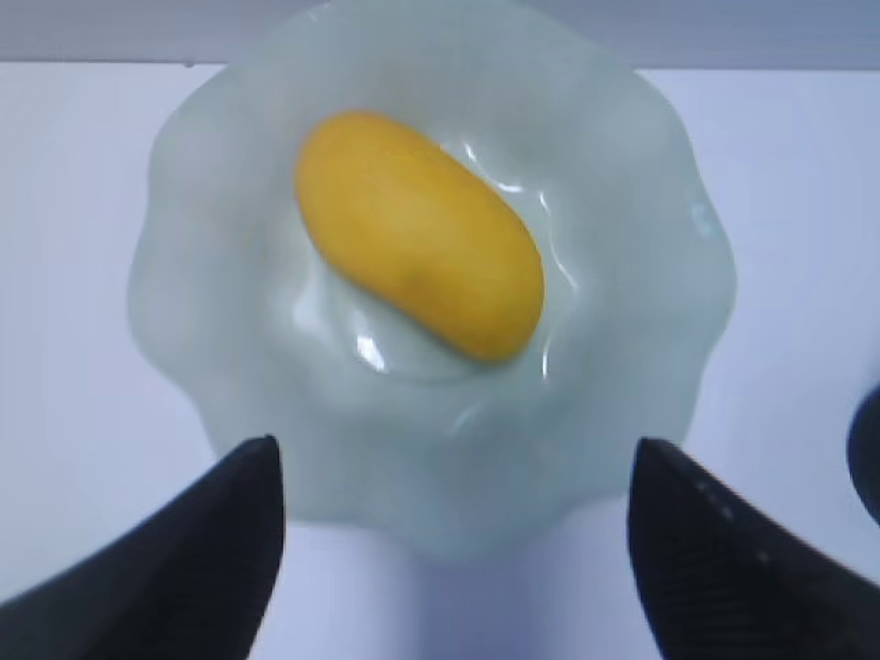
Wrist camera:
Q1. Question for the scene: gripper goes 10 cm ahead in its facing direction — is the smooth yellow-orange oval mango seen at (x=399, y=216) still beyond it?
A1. yes

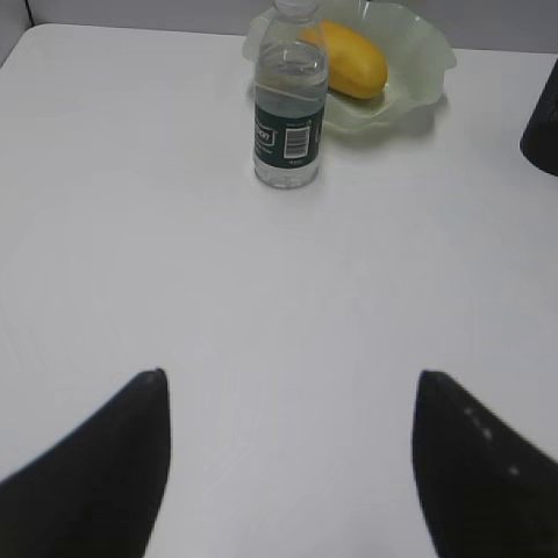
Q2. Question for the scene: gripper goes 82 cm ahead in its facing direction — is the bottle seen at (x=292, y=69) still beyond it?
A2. no

